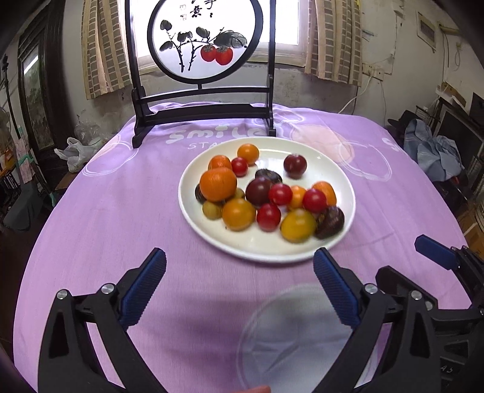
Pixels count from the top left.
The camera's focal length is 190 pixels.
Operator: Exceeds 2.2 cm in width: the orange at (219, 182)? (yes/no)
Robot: yes
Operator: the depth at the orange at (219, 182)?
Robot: I'd say 21.5 cm.
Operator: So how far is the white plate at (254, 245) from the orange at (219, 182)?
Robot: About 8.4 cm apart.
